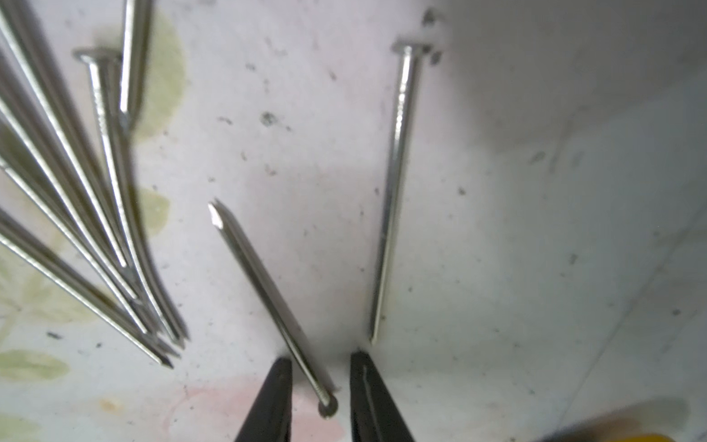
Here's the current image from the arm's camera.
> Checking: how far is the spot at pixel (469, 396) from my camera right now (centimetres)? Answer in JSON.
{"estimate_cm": 11.3}
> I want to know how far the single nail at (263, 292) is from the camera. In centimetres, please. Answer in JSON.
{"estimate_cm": 8.0}
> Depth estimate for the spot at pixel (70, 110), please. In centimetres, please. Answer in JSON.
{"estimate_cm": 5.3}
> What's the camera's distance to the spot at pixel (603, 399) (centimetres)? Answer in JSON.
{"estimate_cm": 12.0}
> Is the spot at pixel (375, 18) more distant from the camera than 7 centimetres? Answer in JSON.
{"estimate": false}
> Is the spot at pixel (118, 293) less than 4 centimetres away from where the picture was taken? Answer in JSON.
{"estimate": false}
